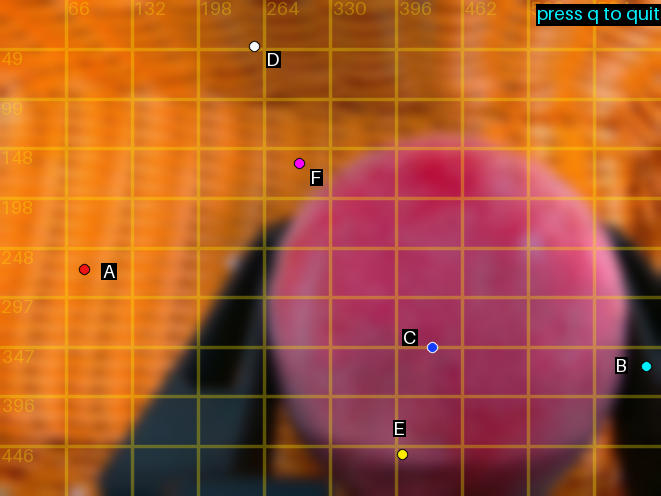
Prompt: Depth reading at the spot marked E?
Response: 3.2 in

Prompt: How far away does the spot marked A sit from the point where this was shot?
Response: 6.9 in

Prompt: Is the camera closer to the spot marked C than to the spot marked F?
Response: yes

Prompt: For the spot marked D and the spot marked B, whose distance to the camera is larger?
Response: the spot marked D

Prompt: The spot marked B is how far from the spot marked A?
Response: 6.4 in

